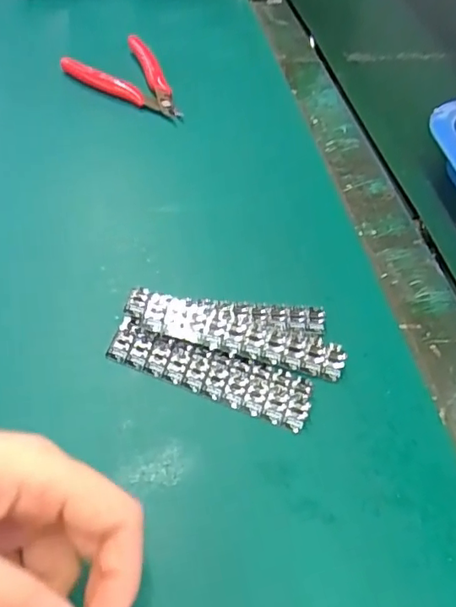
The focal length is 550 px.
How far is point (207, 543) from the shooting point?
0.787 feet

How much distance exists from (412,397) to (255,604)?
0.135 metres

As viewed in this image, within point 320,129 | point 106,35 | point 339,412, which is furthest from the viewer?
point 106,35

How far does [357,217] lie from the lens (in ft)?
1.288

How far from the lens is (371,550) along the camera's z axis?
24.0 cm

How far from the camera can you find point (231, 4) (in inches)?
25.18

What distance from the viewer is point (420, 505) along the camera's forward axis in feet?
0.845

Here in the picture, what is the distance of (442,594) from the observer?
0.233 m

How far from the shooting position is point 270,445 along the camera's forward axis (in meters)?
0.269

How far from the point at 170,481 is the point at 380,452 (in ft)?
0.341

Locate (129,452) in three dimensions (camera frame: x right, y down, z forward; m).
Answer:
(-0.047, 0.071, 0.260)

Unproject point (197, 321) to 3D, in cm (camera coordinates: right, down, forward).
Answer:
(-1.7, 1.0, 29.9)

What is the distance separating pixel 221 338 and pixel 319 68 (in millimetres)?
342

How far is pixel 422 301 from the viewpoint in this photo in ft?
1.131

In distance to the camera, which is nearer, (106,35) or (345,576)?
(345,576)

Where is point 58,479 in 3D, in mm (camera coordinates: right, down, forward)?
(-54, 56, 172)

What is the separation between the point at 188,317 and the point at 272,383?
5.7cm

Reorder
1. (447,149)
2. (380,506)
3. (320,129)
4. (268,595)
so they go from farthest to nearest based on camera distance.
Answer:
(320,129)
(447,149)
(380,506)
(268,595)

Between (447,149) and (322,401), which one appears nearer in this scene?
(322,401)

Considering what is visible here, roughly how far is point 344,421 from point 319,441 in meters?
0.019

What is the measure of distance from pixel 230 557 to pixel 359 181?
288 mm

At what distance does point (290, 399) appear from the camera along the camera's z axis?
0.282 m
